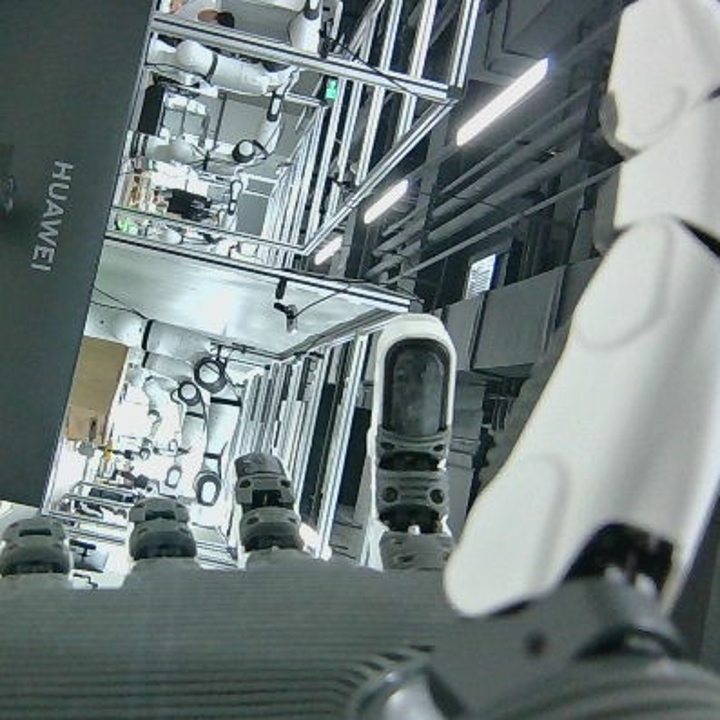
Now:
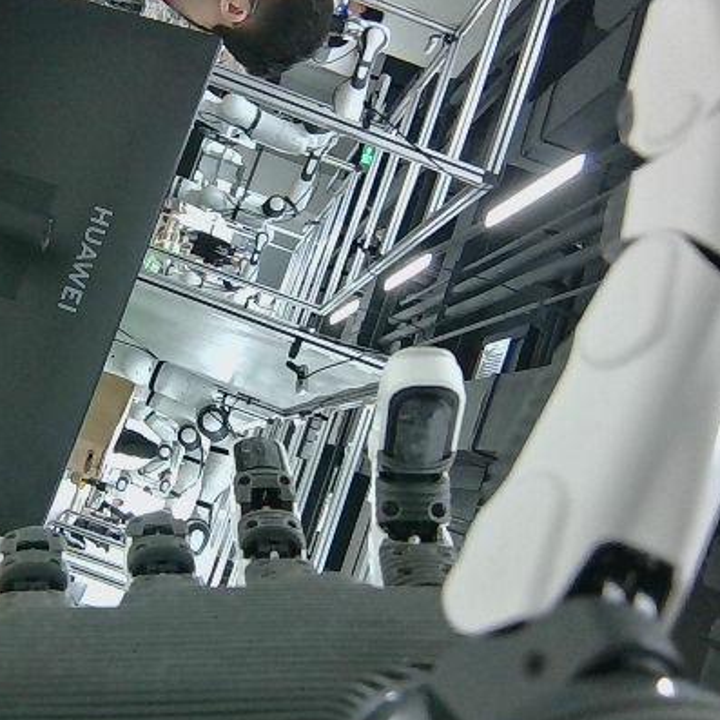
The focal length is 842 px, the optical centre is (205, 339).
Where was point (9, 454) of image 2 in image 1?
[5, 420]
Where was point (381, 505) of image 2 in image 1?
moved
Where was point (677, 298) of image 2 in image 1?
moved
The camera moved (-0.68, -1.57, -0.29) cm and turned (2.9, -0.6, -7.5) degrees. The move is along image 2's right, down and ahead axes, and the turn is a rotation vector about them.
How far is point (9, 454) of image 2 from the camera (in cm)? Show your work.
Match in image 1: (5, 420)
Lens distortion: small
Without the rotation = (5, 420) rotated by (-2.9, 0.6, 7.5) degrees = (2, 436)
Disparity in y = 436 − 454 = -18 px
Pixels from centre = 436 − 339 = 97 px
Depth = (focal length × move down − pixels from centre × move ahead) ÷ disparity = (842 × (-1.57) − 97 × (-0.29)) ÷ (-18) = (-1321.94 − (-28.13)) ÷ (-18) = -1293.81 ÷ (-18) = 71.9 cm
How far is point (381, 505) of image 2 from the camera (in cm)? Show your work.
Match in image 1: it moved, so can't triangulate
Depth ≈ 21.9 cm
